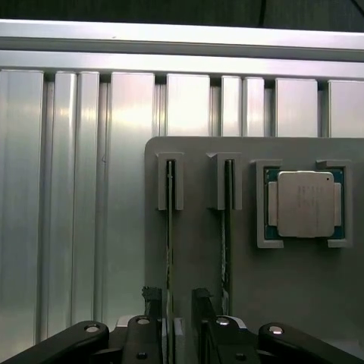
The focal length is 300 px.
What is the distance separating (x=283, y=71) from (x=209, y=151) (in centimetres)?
8.4

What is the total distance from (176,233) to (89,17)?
110.5 cm

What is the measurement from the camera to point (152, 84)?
0.215 meters

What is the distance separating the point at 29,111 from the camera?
205 millimetres

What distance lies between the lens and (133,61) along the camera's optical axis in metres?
0.215

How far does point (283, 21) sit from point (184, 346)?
1249 millimetres

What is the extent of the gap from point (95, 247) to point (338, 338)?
0.180 meters

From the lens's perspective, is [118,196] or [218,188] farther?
[118,196]

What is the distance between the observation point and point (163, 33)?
0.217 metres

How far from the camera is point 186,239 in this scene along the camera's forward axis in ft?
0.666

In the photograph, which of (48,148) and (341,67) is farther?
(341,67)

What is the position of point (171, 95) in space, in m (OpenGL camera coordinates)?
(-0.008, 0.062, -0.216)

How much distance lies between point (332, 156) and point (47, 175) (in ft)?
0.667

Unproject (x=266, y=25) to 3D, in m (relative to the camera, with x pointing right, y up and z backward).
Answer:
(0.312, 0.583, -1.137)

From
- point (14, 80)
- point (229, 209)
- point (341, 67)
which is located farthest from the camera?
point (341, 67)

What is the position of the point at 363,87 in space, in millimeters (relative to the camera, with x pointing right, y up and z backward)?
(135, 70, -230)

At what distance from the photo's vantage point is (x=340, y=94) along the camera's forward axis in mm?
228

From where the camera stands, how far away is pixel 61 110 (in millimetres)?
209

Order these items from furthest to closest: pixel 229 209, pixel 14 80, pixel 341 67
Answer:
1. pixel 341 67
2. pixel 14 80
3. pixel 229 209

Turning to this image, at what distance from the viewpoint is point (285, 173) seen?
0.199 meters

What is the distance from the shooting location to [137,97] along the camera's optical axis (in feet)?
0.700

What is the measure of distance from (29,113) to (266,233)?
0.183m

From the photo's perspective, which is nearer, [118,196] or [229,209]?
[229,209]
